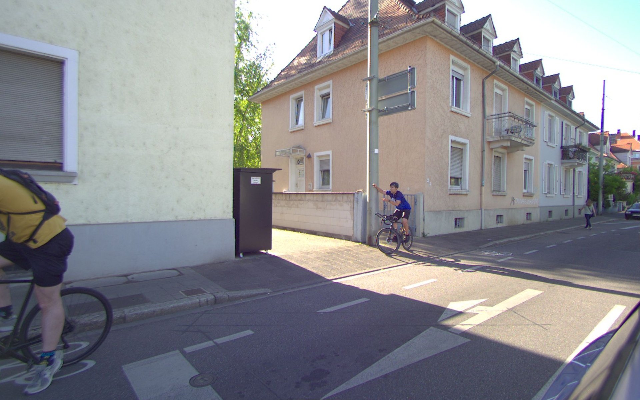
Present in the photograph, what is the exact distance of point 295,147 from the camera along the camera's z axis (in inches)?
673

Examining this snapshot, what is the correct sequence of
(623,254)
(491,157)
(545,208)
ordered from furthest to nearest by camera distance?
(545,208), (491,157), (623,254)

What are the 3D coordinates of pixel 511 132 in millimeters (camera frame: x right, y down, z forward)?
(10200, -3209, 17202)

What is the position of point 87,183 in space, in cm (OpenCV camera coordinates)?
(-382, -20, 554)

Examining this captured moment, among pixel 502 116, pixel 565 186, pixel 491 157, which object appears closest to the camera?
pixel 491 157

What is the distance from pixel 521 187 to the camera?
59.7 feet

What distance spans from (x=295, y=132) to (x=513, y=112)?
10533 millimetres

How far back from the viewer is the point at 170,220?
251 inches

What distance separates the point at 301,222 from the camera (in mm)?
12204

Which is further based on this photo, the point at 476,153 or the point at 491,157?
the point at 491,157

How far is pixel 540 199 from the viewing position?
20.3 meters

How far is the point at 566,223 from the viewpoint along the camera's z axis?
18.3 meters

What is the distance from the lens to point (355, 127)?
14.8 meters

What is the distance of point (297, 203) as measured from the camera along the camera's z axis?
489 inches

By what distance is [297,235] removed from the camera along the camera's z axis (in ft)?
36.1

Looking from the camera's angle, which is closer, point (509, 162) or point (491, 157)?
point (491, 157)

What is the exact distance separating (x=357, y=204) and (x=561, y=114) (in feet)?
68.2

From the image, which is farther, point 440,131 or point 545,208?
point 545,208

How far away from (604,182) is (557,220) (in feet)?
51.8

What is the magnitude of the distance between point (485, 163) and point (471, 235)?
440 cm

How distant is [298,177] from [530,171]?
13859mm

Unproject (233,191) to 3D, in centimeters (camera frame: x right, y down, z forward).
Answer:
(-189, -9, 757)

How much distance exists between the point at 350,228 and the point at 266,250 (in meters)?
3.24
